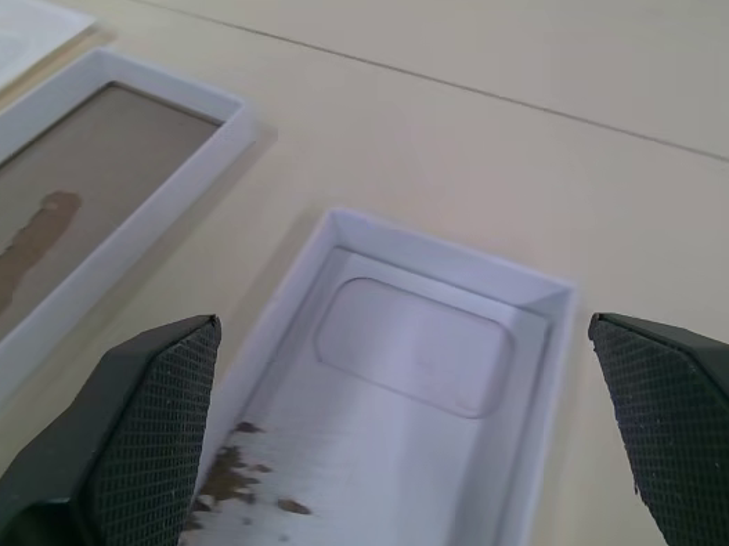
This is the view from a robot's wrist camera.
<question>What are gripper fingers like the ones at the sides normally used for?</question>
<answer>They are used to grasp and hold objects.</answer>
<question>Has pixel (357,473) got more than 0.07 meters of space between it and the camera?</question>
<answer>Yes</answer>
<question>am i right that pixel (361,383) is further from camera than pixel (121,119)</question>
<answer>No</answer>
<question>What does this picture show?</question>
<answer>A gripper with two dark, textured fingers is above a pale surface with white, shallow box-like trays, and there are brown patches in two of them.</answer>
<question>Find the distance between pixel (381,266) and the camera.</question>
<answer>Somewhere near 0.217 meters.</answer>
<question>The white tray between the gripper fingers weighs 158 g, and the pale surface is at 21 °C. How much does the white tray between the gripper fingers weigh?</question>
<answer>It weighs 158 g.</answer>
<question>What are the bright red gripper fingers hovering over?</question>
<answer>The fingers are black, not red; they're over a white tray.</answer>
<question>Find the depth of the point near (381,436).</question>
<answer>Depth: 0.177 meters.</answer>
